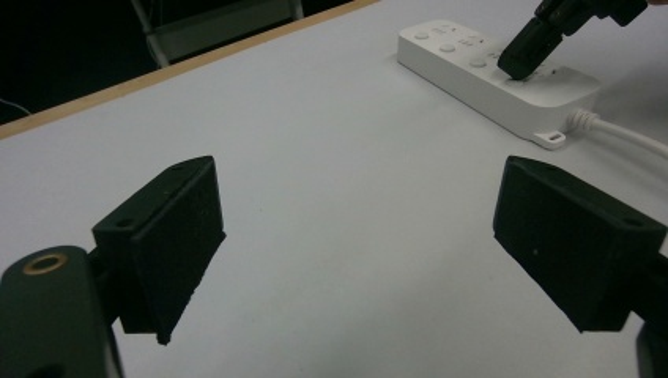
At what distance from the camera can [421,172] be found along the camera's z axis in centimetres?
26.6

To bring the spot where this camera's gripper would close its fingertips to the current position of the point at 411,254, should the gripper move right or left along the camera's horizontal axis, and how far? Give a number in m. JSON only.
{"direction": "right", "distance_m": 0.038}

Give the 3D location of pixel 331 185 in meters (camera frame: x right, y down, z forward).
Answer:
(-0.002, -0.003, 0.268)

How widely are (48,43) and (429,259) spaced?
207.3 centimetres

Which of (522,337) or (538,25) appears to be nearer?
(522,337)

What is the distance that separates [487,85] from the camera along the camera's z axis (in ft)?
0.957

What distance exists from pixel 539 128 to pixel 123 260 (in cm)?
29.0

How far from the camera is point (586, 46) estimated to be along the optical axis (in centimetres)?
38.3

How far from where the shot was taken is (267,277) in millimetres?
213

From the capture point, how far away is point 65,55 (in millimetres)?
1616

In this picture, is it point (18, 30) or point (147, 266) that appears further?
point (18, 30)

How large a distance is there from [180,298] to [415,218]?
0.582 feet

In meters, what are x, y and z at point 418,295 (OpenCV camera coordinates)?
(0.047, 0.060, 0.192)

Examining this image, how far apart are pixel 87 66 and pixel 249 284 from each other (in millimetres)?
1977

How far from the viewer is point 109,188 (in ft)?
0.984

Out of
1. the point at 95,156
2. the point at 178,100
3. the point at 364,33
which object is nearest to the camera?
the point at 95,156

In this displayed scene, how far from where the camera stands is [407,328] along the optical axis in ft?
0.590

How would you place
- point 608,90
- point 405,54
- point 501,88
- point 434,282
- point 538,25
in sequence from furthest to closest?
point 405,54
point 608,90
point 501,88
point 538,25
point 434,282

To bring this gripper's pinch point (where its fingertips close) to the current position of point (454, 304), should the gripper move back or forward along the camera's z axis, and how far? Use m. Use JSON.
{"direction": "forward", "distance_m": 0.074}

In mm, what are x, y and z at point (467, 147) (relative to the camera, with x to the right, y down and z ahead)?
(109, -35, 281)

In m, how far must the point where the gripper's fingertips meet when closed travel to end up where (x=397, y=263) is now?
0.110

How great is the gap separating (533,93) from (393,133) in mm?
114

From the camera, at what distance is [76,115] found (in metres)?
0.415

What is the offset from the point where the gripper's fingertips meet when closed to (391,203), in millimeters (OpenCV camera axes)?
(31, 9, 134)

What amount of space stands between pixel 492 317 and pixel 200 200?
0.161 metres

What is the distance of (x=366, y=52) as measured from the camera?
0.444 metres
